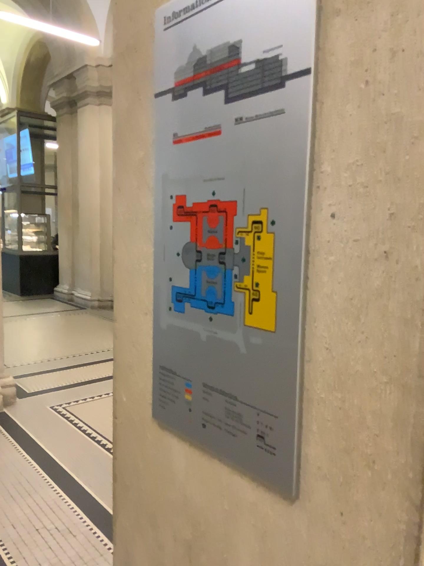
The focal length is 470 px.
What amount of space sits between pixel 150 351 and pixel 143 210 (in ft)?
1.08

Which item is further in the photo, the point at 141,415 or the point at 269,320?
the point at 141,415

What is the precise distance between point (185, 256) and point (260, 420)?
353 millimetres

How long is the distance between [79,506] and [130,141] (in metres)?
2.33

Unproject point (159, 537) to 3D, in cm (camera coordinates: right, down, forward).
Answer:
(-12, 62, 112)

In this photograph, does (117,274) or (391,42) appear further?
(117,274)

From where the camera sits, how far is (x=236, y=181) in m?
0.84

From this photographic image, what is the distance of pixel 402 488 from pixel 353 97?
0.55m

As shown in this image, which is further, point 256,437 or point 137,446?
point 137,446

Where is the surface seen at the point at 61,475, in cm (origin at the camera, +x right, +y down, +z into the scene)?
(-96, 128, 300)

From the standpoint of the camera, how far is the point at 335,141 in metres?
0.69

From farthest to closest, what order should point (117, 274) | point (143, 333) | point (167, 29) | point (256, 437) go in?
point (117, 274), point (143, 333), point (167, 29), point (256, 437)

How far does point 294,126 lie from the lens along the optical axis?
73cm

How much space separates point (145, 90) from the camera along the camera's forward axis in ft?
3.50

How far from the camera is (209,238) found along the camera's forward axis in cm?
90

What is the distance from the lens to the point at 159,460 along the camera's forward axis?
1.10 meters

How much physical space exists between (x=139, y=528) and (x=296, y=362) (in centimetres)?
73

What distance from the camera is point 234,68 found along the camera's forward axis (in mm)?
831

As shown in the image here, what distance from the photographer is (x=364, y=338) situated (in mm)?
671

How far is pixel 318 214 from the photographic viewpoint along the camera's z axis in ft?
2.38

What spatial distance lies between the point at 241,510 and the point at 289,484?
6.6 inches

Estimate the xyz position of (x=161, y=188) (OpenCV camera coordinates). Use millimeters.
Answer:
(-109, -193, 1014)

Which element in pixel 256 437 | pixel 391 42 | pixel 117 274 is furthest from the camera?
pixel 117 274
